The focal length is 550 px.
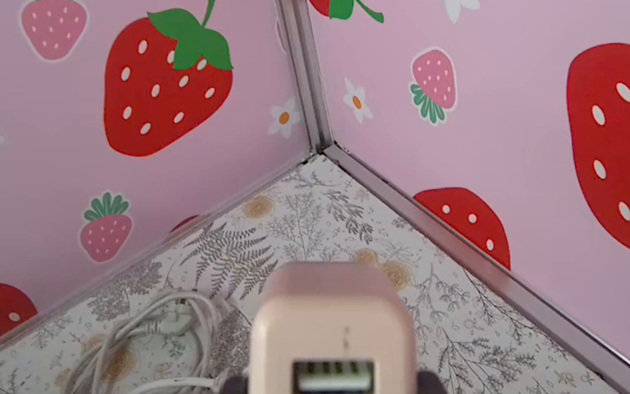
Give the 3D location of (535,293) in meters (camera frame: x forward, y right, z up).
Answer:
(0.608, 0.238, -0.092)

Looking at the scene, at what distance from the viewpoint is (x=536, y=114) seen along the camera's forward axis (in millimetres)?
482

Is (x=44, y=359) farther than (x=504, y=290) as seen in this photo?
Yes

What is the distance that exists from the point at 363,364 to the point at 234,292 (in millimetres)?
585

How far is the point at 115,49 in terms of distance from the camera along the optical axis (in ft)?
2.109

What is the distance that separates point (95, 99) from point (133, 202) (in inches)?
5.93

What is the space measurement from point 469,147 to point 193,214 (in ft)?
1.371

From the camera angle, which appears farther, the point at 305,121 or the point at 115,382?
the point at 305,121

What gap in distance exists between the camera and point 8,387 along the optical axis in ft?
2.078

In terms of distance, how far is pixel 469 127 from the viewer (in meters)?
0.567

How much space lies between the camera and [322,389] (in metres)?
0.089

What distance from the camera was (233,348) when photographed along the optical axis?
61.0 cm

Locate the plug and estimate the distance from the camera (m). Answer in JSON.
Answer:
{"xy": [331, 384], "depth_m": 0.089}

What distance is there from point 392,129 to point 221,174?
26.4 centimetres

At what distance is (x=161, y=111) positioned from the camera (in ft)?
2.343

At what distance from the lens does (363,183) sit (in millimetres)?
758

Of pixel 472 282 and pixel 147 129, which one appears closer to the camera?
pixel 472 282

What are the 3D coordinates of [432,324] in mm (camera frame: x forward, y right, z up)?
(581, 120, -115)
